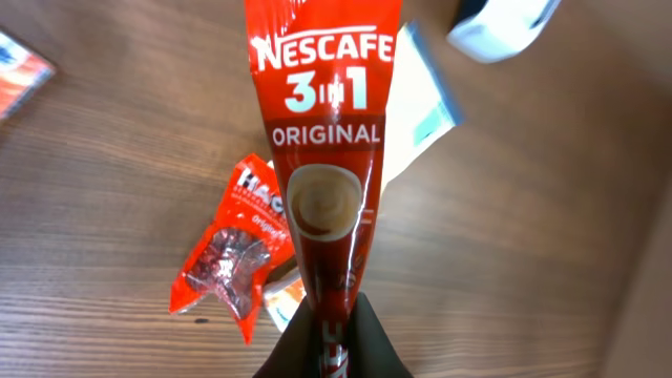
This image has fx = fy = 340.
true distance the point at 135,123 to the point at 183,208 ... 0.083 meters.
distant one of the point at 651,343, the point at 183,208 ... The point at 651,343.
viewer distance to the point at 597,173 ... 0.640 meters.
